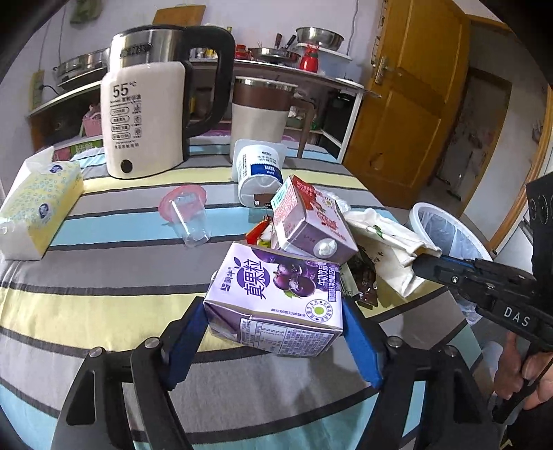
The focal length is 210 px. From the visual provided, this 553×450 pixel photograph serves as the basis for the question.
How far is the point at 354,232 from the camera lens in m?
0.168

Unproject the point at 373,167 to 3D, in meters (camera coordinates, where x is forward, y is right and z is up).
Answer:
(1.209, 0.642, 0.478)

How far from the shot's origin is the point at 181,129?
25.7 centimetres

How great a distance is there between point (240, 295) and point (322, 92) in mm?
1426

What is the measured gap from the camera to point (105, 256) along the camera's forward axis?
0.145 metres

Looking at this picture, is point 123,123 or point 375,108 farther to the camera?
point 375,108

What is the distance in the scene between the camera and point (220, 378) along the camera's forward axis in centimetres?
10.3

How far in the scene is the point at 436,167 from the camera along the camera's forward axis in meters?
2.211

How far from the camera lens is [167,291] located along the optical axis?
13.9cm

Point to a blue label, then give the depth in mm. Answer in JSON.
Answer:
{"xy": [259, 170], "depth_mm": 201}

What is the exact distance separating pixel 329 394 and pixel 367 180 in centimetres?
139.3

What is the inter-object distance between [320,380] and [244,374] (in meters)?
0.048

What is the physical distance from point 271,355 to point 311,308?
45 millimetres

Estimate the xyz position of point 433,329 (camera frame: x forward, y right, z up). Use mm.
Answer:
(147, 152, -84)

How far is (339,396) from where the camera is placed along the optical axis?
0.340ft

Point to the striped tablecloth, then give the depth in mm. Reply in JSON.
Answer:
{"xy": [104, 305], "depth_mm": 115}

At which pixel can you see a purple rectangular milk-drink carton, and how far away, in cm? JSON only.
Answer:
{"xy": [277, 294], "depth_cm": 11.0}

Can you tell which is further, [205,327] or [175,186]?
[175,186]

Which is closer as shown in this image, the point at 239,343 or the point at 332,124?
the point at 239,343

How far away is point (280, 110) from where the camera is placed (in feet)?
0.806
